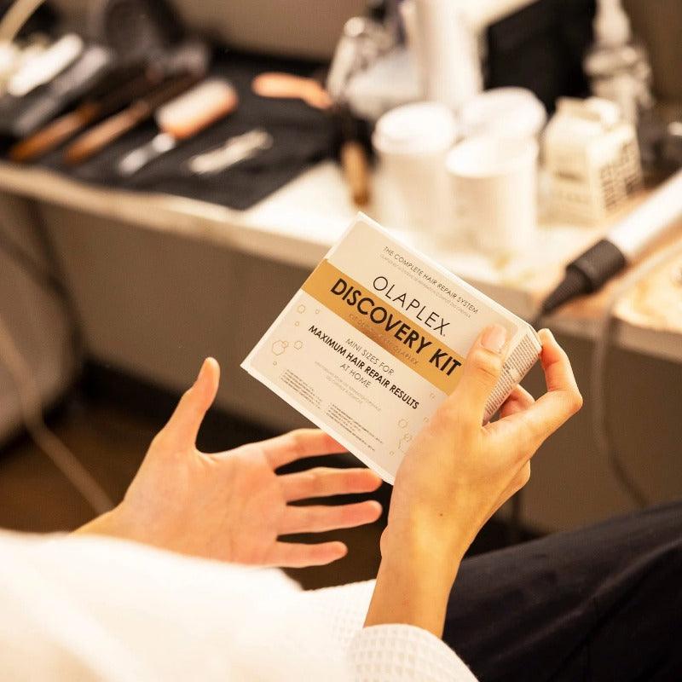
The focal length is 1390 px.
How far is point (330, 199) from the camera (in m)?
1.35
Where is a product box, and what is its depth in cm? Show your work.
Pixel: (380, 343)
Edges: (247, 369), (518, 318)
Span in pixels = √((518 − 247)² + (369 − 318)²) = 276 px
True span ≈ 17.9 cm
Depth = focal length × true span ÷ span in pixels = 1390 × 17.9 ÷ 276 = 90.1 cm
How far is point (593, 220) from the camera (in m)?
1.22
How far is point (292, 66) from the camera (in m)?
1.65
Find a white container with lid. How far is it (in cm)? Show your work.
Pixel: (416, 165)
Edges: (414, 104), (418, 228)
Span in pixels = √((418 − 414)² + (228 − 104)²) = 124 px
True span ≈ 11.0 cm
Depth = focal length × true span ÷ span in pixels = 1390 × 11.0 ÷ 124 = 123.3 cm
